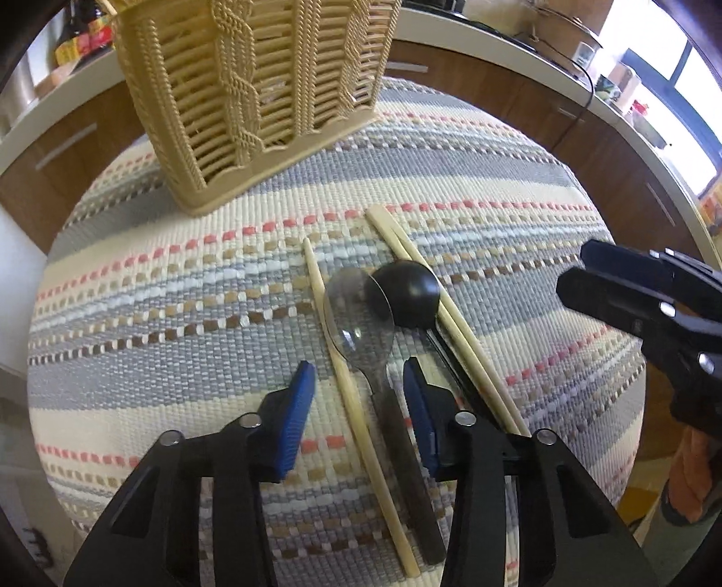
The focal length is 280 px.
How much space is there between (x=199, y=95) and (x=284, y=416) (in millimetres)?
147

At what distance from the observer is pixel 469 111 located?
25.5 centimetres

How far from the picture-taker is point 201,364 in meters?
0.121

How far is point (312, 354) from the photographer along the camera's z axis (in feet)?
0.431

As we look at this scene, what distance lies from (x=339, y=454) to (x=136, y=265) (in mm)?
165

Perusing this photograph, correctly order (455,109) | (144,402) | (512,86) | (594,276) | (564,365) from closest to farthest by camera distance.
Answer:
(594,276)
(144,402)
(564,365)
(455,109)
(512,86)

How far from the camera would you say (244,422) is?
0.247ft

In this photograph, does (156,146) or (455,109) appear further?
(455,109)

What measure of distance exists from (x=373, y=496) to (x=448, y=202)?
0.618ft

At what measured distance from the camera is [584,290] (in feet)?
0.270

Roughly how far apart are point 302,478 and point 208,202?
0.168 m

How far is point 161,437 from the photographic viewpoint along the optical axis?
0.205 ft

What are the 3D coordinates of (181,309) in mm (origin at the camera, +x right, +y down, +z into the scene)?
(-99, 6, 130)

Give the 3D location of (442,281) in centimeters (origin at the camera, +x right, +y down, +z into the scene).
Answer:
(4.8, -1.0, 15.7)

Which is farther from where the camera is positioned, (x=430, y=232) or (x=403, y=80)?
(x=403, y=80)

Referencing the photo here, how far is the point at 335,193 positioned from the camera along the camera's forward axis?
174 mm

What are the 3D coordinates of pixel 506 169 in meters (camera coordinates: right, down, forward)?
(0.139, -0.124, 0.217)

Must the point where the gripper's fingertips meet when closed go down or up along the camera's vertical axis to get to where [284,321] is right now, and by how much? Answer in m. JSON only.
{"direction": "up", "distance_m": 0.024}

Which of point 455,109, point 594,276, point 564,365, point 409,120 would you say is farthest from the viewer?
point 455,109

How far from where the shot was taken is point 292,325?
0.136 meters

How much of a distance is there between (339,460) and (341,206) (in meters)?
0.146

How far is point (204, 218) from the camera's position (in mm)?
154

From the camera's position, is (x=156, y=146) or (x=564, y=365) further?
(x=564, y=365)

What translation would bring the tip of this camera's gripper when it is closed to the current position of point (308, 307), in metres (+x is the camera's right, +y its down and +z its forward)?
(-0.026, -0.031, 0.010)

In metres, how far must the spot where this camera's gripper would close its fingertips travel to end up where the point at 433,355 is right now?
0.039

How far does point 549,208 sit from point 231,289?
0.881 ft

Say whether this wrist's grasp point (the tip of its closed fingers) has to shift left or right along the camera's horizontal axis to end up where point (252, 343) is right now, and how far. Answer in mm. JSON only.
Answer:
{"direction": "left", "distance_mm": 54}
